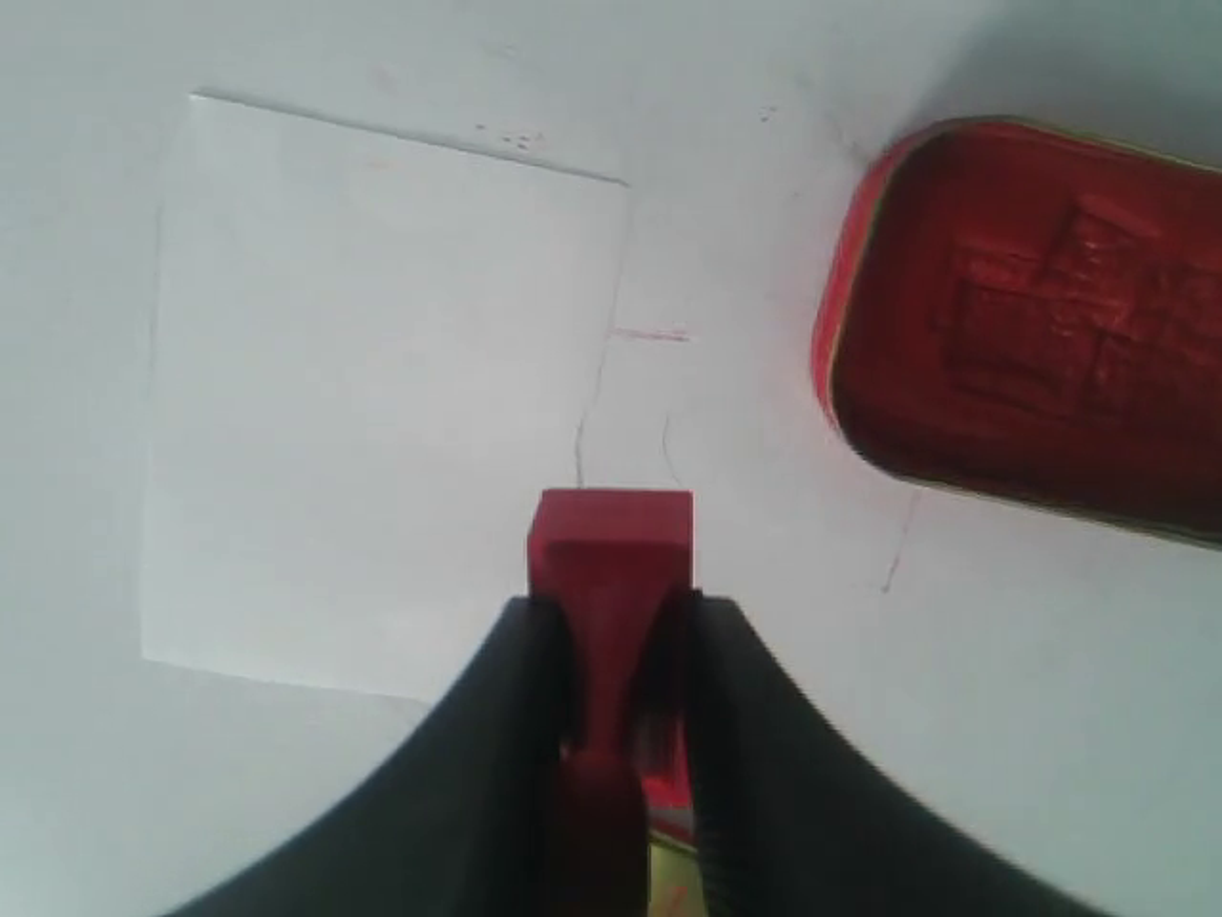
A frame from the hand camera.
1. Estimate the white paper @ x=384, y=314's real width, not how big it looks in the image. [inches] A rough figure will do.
About 4 in
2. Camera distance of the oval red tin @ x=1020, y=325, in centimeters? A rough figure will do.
About 23 cm
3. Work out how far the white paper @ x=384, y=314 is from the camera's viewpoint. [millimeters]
About 229 mm
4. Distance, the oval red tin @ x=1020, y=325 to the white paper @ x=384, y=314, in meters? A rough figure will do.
About 0.15 m
